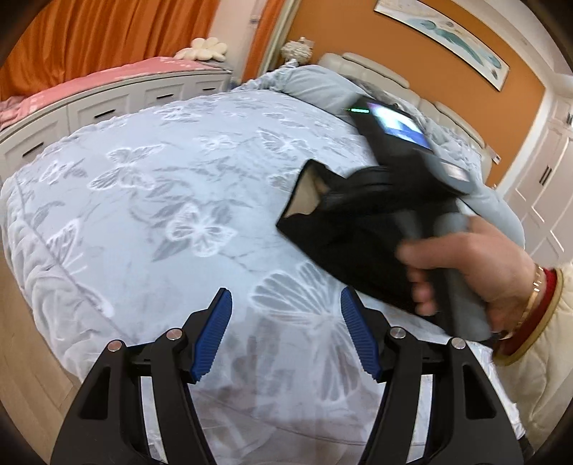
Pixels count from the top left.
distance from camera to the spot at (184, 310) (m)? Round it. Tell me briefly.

0.15 metres or so.

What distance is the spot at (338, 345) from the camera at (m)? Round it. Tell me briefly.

Depth: 0.17 metres.

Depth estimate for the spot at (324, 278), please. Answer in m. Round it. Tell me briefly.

I'd estimate 0.23 metres.

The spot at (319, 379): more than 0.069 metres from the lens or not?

yes

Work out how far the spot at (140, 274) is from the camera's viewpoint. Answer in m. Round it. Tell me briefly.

The spot at (140, 274) sits about 0.16 metres away.

